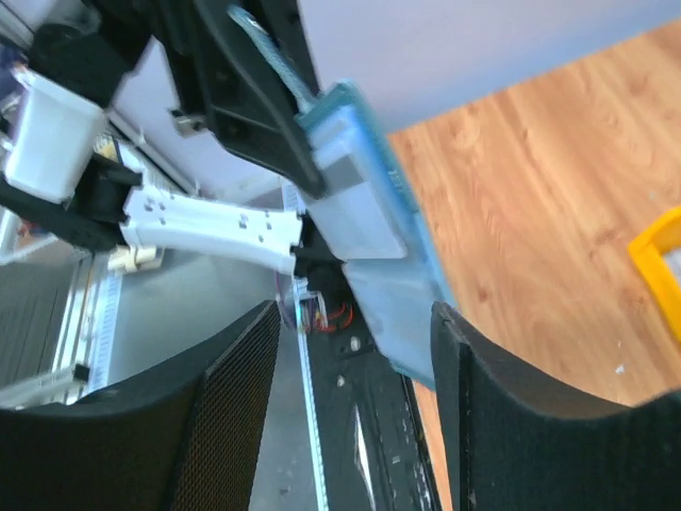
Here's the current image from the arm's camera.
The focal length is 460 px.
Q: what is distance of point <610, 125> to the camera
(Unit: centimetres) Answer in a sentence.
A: Its depth is about 62.1 cm.
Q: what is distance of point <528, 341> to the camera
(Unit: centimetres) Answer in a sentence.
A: Its depth is about 52.2 cm.
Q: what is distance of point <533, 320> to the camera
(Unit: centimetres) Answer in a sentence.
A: Its depth is about 53.1 cm.
